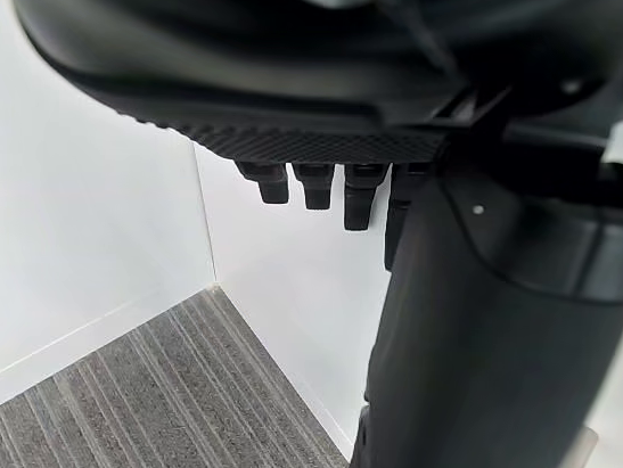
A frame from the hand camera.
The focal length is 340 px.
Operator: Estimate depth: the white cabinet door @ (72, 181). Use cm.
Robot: Close to 33.6 centimetres.
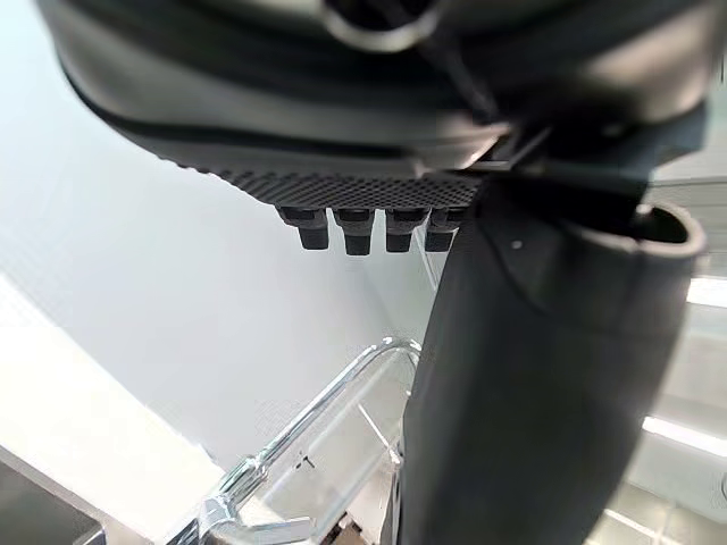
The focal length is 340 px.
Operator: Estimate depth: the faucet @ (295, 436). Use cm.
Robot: Close to 43.4 centimetres.
